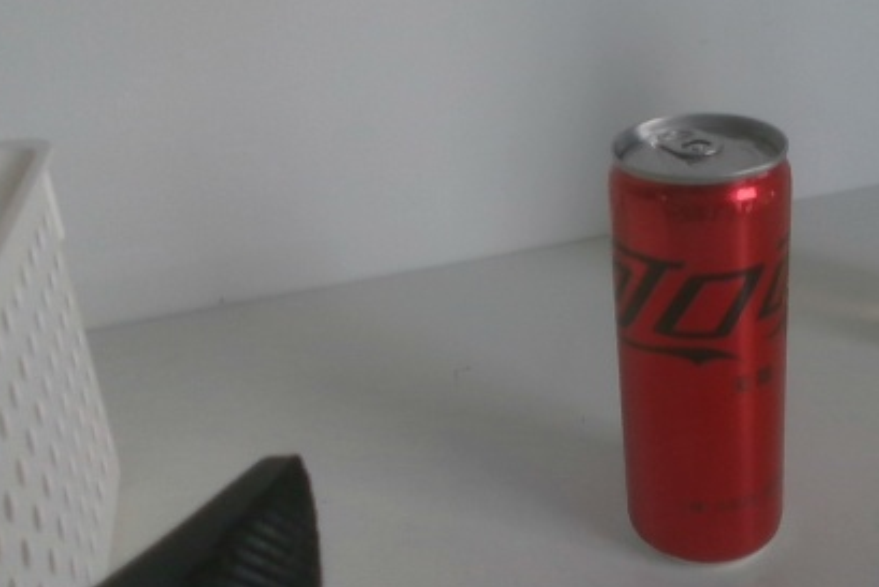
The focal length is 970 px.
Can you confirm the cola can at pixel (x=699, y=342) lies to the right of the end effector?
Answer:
Yes
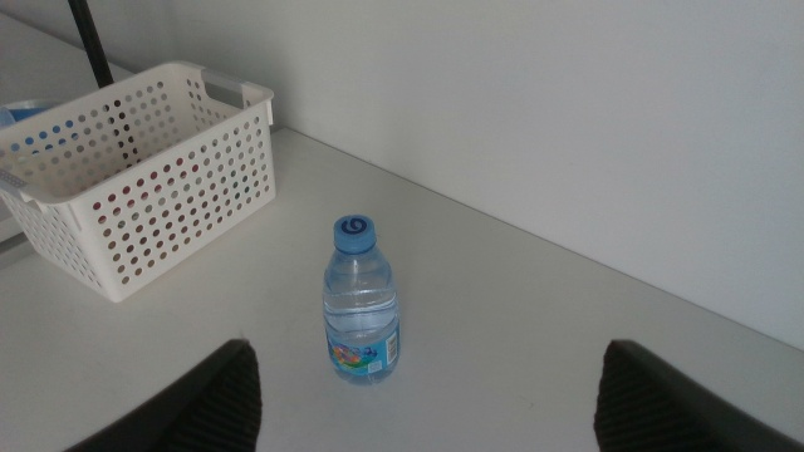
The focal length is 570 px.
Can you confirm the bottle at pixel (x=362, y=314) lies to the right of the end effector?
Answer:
No
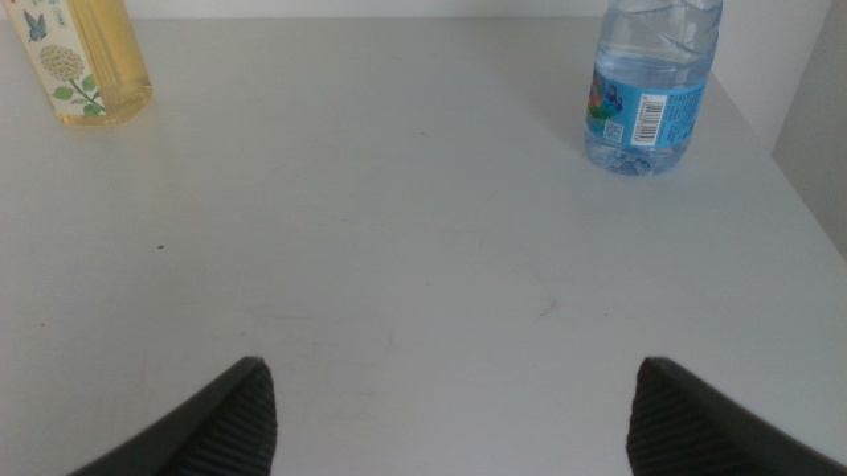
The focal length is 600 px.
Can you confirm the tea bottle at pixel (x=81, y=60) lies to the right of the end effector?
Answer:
No
